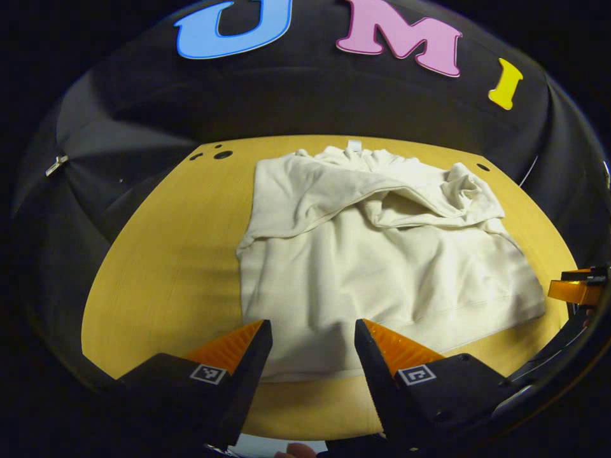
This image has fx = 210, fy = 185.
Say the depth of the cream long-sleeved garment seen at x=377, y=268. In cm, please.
21.6 centimetres
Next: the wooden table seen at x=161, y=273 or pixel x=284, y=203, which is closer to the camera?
the wooden table seen at x=161, y=273
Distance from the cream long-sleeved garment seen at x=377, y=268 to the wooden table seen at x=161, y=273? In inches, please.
11.3 inches
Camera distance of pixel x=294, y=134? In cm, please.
56.4 centimetres
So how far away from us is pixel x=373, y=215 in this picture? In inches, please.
10.1 inches
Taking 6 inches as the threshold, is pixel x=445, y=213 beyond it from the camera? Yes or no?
yes
